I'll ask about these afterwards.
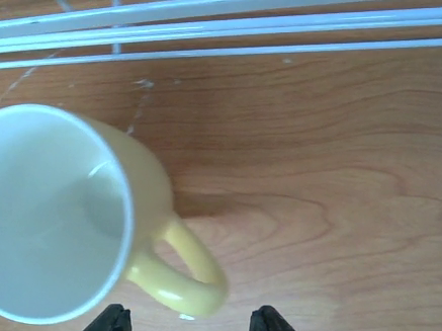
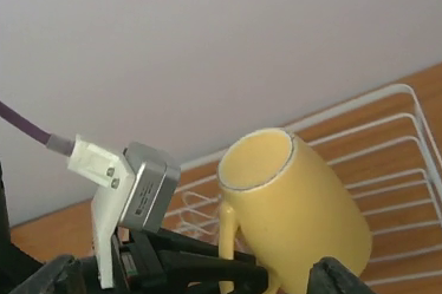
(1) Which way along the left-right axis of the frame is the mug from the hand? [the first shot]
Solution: left
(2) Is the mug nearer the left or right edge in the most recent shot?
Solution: right
